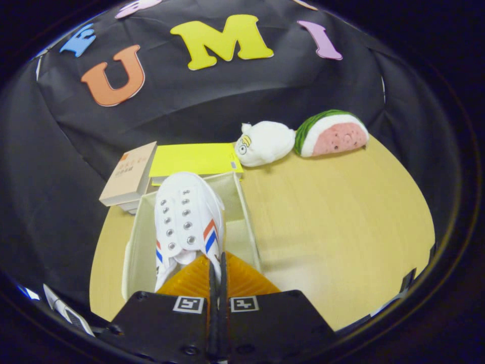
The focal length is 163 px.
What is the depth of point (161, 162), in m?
0.440
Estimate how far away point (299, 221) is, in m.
0.337
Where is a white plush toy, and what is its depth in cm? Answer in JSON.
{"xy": [264, 143], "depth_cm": 42.6}
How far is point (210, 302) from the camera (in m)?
0.072
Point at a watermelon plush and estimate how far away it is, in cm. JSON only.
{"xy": [333, 132], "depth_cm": 37.2}
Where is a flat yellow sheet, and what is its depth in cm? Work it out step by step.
Position in the image: (193, 157)
Edge pixels: (151, 166), (236, 156)
Span in pixels = √((236 − 151)² + (166 − 156)²) = 86 px
True span ≈ 25.2 cm
Distance = focal length × true span ÷ span in pixels = 163 × 25.2 ÷ 86 = 47.8 cm
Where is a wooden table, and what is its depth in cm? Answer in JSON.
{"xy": [345, 228], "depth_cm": 28.2}
